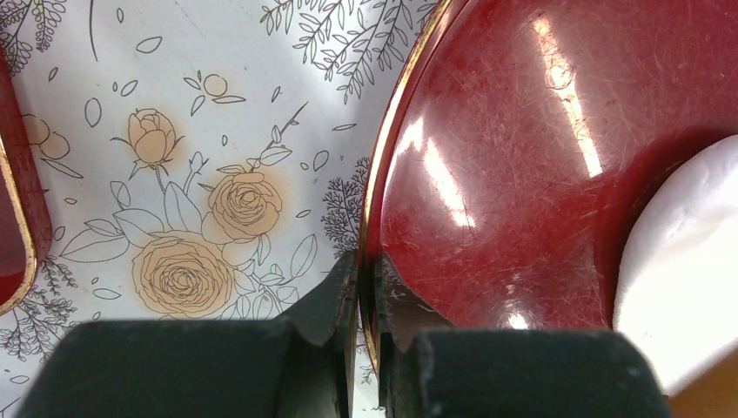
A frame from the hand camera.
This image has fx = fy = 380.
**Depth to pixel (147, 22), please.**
About 121 millimetres from the camera.

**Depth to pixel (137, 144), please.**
About 132 millimetres from the camera.

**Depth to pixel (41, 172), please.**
About 132 millimetres from the camera.

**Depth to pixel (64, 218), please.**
About 138 millimetres from the camera.

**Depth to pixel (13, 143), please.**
About 117 millimetres from the camera.

